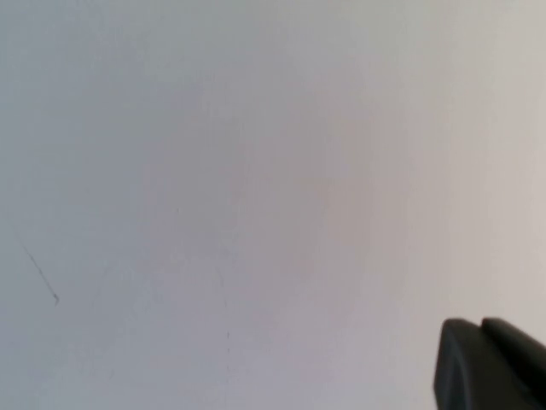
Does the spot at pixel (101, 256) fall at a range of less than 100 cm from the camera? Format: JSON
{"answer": true}

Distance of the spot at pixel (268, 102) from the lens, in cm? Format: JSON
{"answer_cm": 55.5}

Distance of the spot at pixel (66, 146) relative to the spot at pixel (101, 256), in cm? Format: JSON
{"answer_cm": 12.3}

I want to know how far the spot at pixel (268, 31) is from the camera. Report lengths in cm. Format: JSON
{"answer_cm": 53.5}

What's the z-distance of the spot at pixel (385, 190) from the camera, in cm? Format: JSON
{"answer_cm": 59.3}

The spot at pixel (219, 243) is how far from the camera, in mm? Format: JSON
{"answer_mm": 592}

